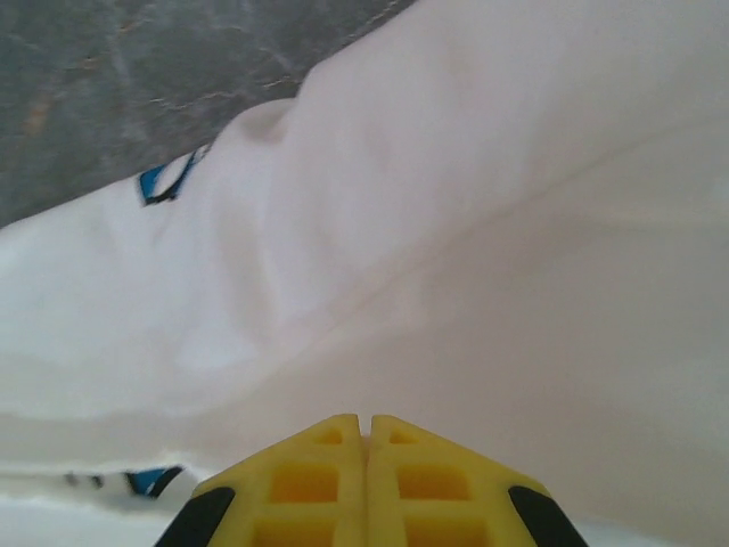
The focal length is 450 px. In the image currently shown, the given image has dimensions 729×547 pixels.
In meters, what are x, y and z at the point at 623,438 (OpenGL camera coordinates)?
(0.078, -0.052, -0.136)

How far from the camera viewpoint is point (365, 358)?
0.164m

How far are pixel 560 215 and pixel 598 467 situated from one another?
80 millimetres

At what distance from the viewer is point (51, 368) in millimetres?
232

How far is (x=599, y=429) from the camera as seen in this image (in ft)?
0.453

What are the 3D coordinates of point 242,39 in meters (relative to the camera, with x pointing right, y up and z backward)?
(-0.050, 0.091, -0.174)

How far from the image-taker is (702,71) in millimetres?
122

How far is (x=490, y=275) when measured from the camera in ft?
0.480

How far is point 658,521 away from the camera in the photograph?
13.3 cm

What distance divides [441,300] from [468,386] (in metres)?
0.031

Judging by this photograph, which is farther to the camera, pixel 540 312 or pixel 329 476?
pixel 540 312

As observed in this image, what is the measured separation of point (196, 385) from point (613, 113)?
0.189m

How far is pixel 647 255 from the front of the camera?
13.0cm

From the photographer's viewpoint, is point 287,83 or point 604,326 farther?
point 287,83

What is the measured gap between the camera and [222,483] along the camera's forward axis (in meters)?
0.065

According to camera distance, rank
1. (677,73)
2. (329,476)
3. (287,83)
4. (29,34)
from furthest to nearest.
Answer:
(29,34) → (287,83) → (677,73) → (329,476)

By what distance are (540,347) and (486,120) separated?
0.241 ft

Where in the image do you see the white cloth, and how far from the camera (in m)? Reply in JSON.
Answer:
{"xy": [456, 228], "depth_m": 0.146}
